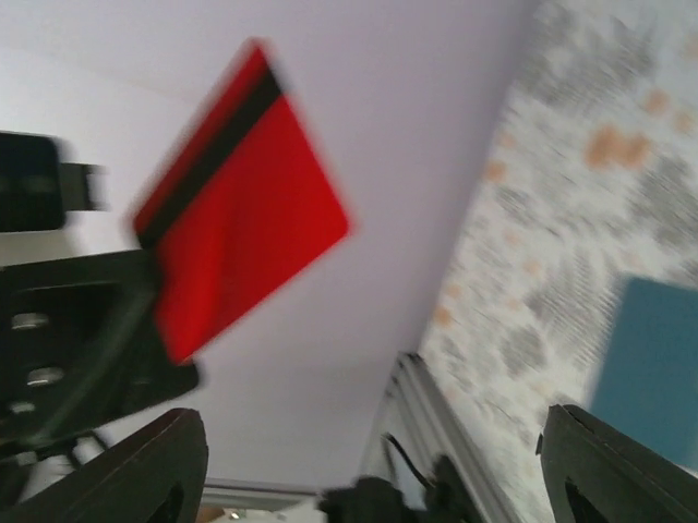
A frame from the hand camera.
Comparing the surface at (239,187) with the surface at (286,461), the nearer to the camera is the surface at (239,187).
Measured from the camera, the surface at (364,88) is 59.2 cm away.
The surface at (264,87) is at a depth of 10.9 cm.
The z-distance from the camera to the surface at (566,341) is 39.6 cm.
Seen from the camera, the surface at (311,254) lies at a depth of 10.5 cm.
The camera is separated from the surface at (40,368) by 17.1 cm.
